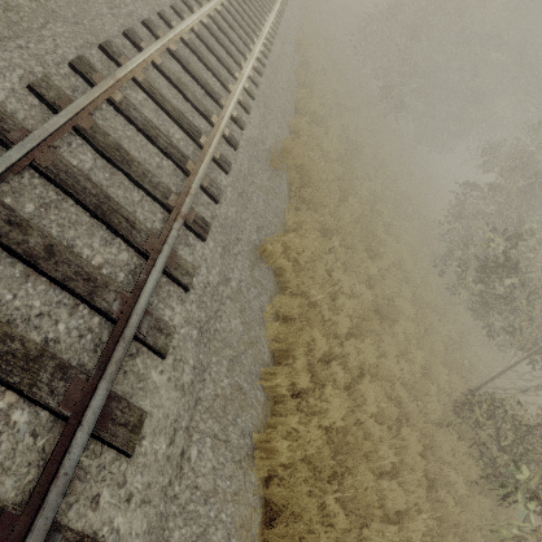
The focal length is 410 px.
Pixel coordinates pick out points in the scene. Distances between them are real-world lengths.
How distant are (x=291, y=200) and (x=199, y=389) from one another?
6.76m

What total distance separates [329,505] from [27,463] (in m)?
4.07

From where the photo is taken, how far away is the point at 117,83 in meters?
5.61

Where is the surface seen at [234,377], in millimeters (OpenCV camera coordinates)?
(-432, 1223, 4565)

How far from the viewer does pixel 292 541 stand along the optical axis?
14.4 feet

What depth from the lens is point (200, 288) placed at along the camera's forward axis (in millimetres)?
4744

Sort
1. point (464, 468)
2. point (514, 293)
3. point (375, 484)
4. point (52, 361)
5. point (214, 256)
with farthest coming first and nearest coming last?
1. point (514, 293)
2. point (464, 468)
3. point (375, 484)
4. point (214, 256)
5. point (52, 361)

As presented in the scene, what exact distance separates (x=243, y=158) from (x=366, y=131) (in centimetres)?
1533

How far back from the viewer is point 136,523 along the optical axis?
270 cm

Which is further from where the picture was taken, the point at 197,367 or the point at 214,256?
the point at 214,256

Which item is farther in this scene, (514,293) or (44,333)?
(514,293)

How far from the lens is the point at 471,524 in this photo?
7.48 meters

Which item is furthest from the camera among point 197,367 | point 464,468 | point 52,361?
point 464,468

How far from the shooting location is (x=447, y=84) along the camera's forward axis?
30.7 metres

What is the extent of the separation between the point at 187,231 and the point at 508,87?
34066mm

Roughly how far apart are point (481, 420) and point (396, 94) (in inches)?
911

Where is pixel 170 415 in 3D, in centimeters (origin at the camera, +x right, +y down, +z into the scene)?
(-89, 127, 345)

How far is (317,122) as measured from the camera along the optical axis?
15.3 meters

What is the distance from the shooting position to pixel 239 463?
12.9 feet

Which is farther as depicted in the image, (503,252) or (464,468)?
(503,252)

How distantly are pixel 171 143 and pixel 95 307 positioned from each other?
10.8ft
